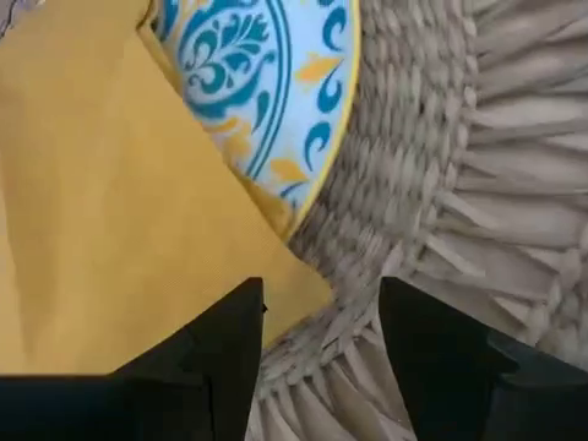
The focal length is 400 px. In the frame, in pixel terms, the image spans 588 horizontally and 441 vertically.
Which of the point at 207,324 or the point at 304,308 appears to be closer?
the point at 207,324

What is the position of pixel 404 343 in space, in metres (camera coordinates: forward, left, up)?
(0.088, -0.024, -0.027)

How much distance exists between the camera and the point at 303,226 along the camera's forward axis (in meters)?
0.142

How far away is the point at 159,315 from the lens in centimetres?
15.1

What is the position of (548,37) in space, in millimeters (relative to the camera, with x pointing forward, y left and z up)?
(122, -77, 56)

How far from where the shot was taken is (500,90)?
12.2 cm

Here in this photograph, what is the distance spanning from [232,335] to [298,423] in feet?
0.274

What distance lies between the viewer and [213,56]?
166 mm

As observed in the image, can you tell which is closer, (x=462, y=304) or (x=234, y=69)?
(x=462, y=304)

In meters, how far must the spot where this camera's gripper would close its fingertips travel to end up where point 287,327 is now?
0.030

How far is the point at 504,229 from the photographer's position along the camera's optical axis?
11.8 centimetres

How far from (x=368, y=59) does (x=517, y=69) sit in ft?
0.152

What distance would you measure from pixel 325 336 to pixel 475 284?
1.96 inches

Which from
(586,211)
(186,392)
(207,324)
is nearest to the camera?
(186,392)

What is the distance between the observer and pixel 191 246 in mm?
150

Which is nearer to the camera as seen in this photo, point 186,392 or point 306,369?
point 186,392

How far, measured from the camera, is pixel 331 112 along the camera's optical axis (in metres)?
0.134

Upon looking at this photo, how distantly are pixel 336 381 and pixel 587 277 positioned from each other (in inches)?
3.11

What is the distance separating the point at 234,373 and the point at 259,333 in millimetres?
23

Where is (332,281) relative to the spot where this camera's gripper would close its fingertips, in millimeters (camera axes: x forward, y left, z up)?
(26, -6, -2)

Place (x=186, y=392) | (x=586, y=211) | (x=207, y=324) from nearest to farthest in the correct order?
(x=186, y=392)
(x=207, y=324)
(x=586, y=211)

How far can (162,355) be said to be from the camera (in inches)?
2.41

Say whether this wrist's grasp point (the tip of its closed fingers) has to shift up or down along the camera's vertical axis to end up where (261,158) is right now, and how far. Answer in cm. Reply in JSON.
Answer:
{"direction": "up", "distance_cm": 4.2}

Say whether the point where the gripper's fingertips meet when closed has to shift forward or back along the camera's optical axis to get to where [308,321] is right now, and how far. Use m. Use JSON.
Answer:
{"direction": "forward", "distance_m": 0.026}

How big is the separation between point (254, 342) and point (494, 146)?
0.091 metres

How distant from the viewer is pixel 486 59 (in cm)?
12.4

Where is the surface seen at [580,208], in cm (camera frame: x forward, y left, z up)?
(11.3, -8.0, 0.3)
